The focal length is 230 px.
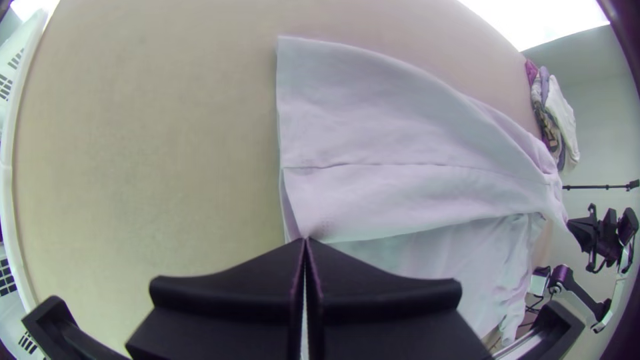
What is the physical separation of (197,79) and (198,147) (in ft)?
0.176

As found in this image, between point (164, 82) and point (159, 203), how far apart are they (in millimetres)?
91

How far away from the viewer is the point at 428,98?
0.615 feet

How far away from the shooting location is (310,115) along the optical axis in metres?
0.164

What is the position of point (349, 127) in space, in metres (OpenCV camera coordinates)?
(0.035, -0.043, 0.171)

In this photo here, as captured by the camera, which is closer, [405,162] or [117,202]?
[117,202]

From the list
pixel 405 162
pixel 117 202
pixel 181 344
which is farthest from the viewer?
pixel 405 162

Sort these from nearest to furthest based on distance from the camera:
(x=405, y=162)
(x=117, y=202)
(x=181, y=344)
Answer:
1. (x=181, y=344)
2. (x=117, y=202)
3. (x=405, y=162)

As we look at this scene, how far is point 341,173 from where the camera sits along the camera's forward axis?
16.2cm

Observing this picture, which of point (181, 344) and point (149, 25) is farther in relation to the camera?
point (149, 25)

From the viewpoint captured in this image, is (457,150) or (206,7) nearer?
(206,7)

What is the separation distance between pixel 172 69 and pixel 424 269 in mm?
286

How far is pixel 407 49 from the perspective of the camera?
207 millimetres

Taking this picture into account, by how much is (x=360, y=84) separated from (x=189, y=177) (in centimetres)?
15.0

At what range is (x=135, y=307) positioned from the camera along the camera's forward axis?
12.7 cm

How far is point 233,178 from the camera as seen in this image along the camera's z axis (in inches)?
6.09

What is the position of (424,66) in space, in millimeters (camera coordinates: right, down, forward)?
(138, -135, 213)

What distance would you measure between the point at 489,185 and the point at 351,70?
0.690 ft

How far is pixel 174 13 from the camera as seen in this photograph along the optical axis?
0.138 meters

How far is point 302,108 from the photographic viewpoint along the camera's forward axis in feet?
0.535

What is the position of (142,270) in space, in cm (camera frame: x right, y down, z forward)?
(-12.1, 6.4, 13.2)

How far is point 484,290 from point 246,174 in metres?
0.368

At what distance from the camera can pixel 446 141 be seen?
0.195m
